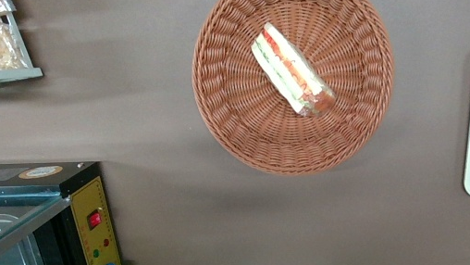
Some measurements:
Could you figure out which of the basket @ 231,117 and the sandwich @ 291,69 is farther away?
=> The basket
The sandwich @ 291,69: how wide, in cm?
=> About 5.4 centimetres
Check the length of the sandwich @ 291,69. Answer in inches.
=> About 5.7 inches
